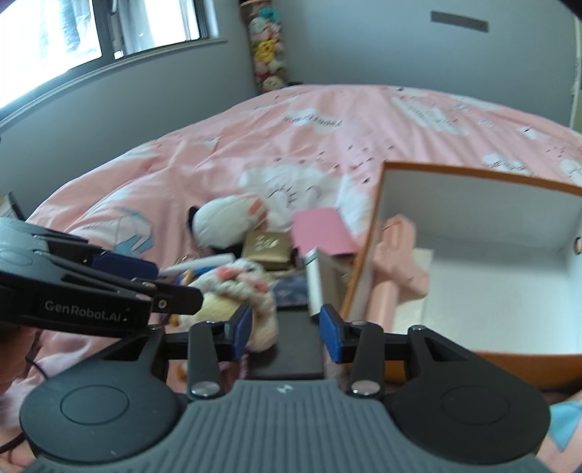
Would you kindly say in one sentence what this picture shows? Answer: A black gripper reaches over assorted small items and an open white-lined box on a bed with a pink patterned cover.
checking depth order, the point at column 236, row 280 or the orange box at column 473, row 170 nearer the camera? Answer: point at column 236, row 280
Estimate how far from the lens the point at column 409, row 314 is. I need it in cm. Leave out the unit. Answer: 25.4
Compare the depth of the silver box at column 316, row 280 and point column 172, row 263. Which is farther? Answer: point column 172, row 263
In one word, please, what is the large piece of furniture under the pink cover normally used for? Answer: Sleeping
Which lies at a shorter distance from the camera: point column 317, row 25 or the point at column 226, row 226? Answer: point at column 226, row 226
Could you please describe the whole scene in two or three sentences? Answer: A black robotic gripper is held over a bed with a pink patterned cover, where a pile of small items sits beside an open box with a white interior. The box has a pink object inside it. Behind the bed are a plain grey wall, a window on the left and a hanging column of colourful soft toys.
